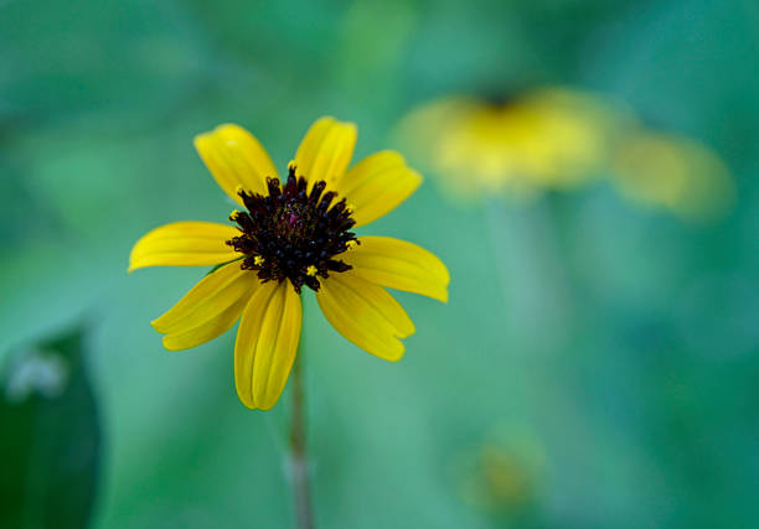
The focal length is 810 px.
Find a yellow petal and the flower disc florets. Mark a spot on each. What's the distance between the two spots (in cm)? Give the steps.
Yellow petal: pixel (267, 343), depth ~ 8.3 cm
Flower disc florets: pixel (293, 232), depth ~ 9.6 cm
Gap across the image ~ 1.2 cm
Depth gap = 9.6 - 8.3 = 1.3 cm
Total distance = sqrt(gap across the image**2 + depth gap**2) = sqrt(1.2**2 + 1.3**2) = 1.8 cm
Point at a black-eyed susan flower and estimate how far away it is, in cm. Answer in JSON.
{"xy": [293, 254], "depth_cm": 9.2}
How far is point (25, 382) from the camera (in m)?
0.10
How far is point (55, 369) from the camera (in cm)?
9.4
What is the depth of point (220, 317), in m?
0.09
